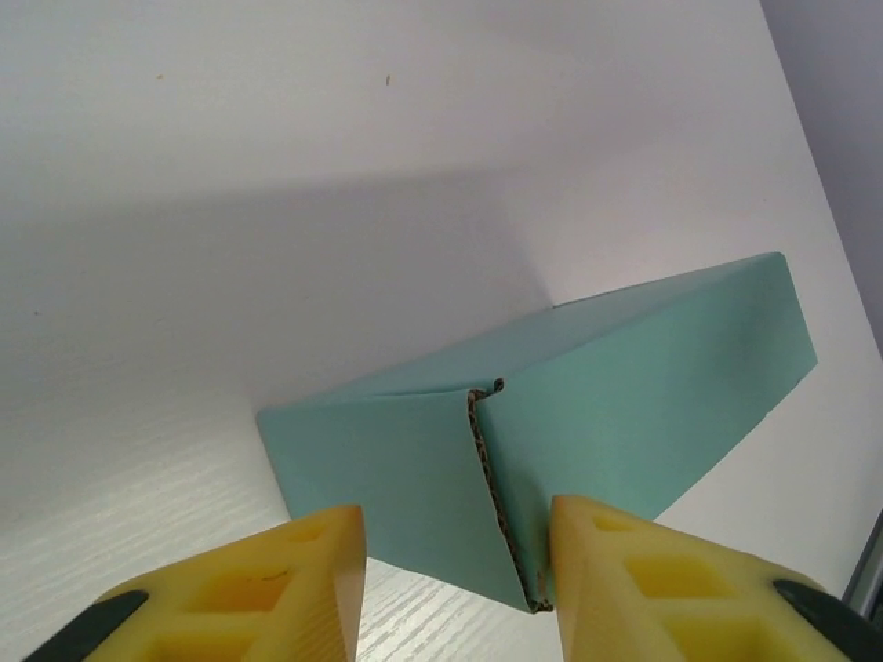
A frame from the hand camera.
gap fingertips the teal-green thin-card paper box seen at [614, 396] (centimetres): 5.0
